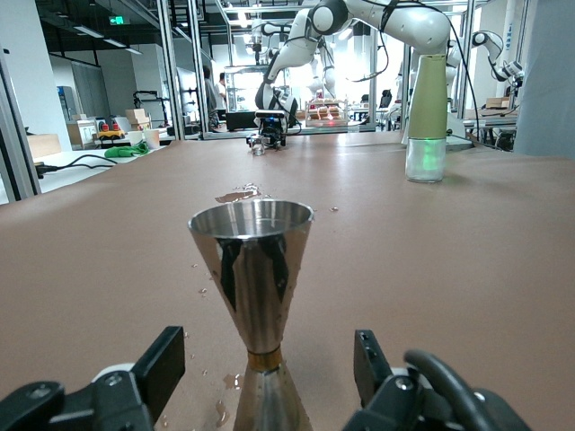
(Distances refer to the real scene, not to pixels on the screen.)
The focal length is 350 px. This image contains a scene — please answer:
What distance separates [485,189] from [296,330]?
1.652 ft

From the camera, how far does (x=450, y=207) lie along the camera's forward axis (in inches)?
20.28

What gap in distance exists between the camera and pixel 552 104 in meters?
1.594

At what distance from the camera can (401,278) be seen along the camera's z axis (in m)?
0.320

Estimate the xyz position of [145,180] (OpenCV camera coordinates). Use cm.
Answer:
(-34.4, -9.2, 82.9)

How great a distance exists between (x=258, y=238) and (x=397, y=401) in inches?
2.52

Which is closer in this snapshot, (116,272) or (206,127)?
(116,272)

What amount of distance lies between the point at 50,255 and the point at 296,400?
0.387 metres

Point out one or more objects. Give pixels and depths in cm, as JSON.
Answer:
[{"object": "steel jigger", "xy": [252, 297], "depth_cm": 12.4}]

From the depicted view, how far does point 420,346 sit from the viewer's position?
0.232 meters

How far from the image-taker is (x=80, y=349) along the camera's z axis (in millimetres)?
243

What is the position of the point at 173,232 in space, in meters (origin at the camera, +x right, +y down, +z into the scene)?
(-0.158, 0.017, 0.472)

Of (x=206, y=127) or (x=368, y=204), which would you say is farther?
(x=206, y=127)

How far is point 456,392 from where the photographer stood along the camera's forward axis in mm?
99

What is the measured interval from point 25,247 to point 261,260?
0.462m

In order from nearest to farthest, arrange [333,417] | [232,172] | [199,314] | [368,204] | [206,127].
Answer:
[333,417] < [199,314] < [368,204] < [232,172] < [206,127]

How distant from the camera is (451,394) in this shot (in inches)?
3.91

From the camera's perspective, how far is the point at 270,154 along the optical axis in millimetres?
1157
